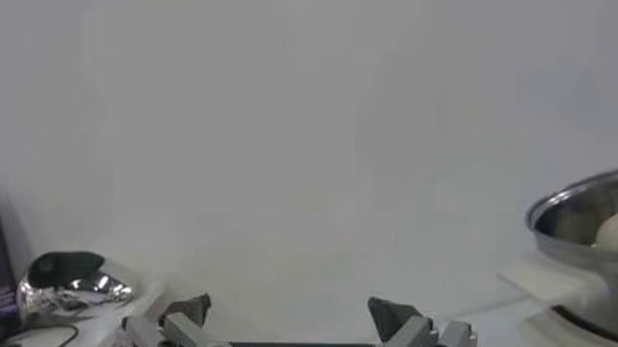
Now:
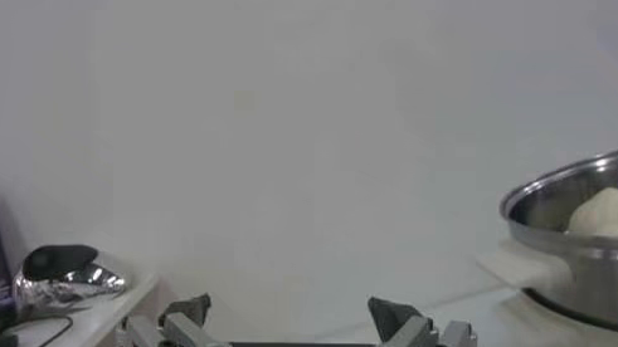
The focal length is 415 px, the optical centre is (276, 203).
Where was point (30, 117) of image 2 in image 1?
[38, 121]
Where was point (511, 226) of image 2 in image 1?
[537, 238]
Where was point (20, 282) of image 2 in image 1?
[25, 289]
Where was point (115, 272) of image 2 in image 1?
[121, 280]
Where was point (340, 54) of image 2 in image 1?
[354, 60]
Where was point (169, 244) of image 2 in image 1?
[176, 252]
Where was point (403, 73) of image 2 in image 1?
[418, 80]
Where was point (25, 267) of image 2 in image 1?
[30, 273]
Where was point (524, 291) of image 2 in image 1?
[554, 308]
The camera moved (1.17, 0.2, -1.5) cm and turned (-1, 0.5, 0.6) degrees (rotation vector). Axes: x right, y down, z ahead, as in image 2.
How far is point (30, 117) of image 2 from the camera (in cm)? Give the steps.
Same point in image 1: (38, 121)
Lens distortion: small
Corrected for the turn = (38, 121) rotated by (1, -0.5, -0.6) degrees = (31, 116)
Disparity in x = 31 - 30 = 1 px, too small to triangulate
Depth ≈ 72.9 cm
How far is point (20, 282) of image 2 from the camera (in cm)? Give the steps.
Same point in image 1: (25, 289)
Lens distortion: small
Corrected for the turn = (25, 289) rotated by (1, -0.5, -0.6) degrees = (22, 285)
Disparity in y = 285 - 282 = 3 px, too small to triangulate
Depth ≈ 70.9 cm
